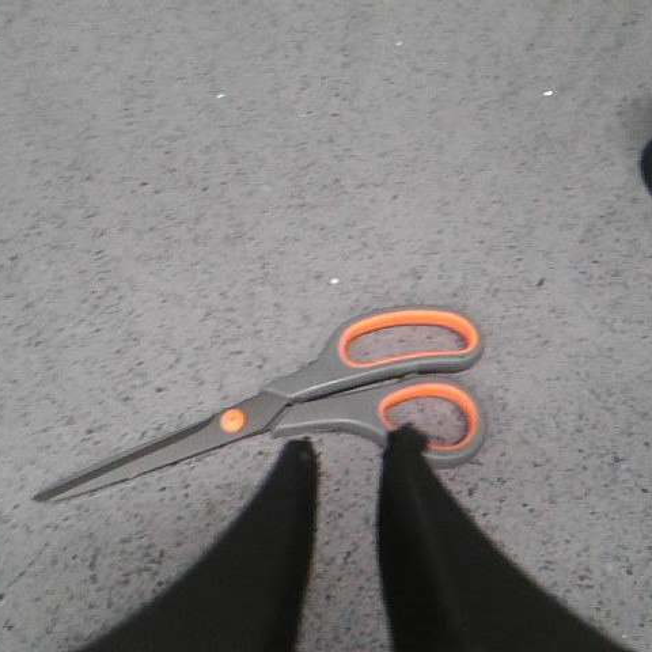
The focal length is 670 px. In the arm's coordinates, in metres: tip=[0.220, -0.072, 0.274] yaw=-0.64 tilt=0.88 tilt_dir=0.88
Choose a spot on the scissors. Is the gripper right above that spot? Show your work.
Scissors: at (340, 393)
Spot straight below the gripper: (306, 598)
Offset right in the picture ≈ 0.011 m
Offset up in the picture ≈ 0.086 m
Picture right, in the arm's axes = (cos(yaw), sin(yaw)) = (cos(-0.64), sin(-0.64)) = (0.802, -0.597)
Picture up, in the arm's axes = (-sin(yaw), cos(yaw)) = (0.597, 0.802)
Move = offset right · picture right + offset up · picture up = 0.011 · (0.802, -0.597) + 0.086 · (0.597, 0.802) = (0.060, 0.062) m
Target = tip + move = (0.220, -0.072) + (0.060, 0.062) = (0.280, -0.010) m
Distance to move = √(0.060² + 0.062²) = 0.086 m
Lined up (within 0.02 m)? 0.086 ≥ 0.02, so no
